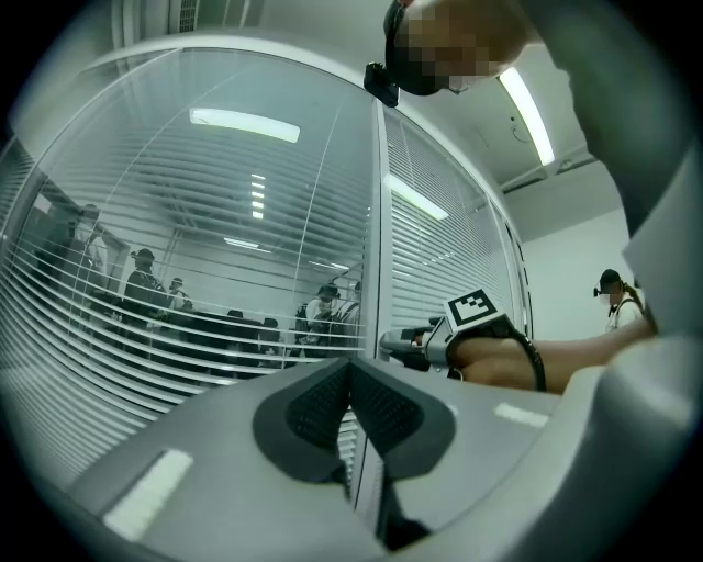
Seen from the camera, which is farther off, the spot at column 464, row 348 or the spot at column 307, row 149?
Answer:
The spot at column 307, row 149.
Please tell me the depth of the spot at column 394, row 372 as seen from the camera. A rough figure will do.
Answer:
~3 inches.
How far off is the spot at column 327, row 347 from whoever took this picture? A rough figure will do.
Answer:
~11 inches.
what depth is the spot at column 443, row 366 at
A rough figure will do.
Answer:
~7 inches.
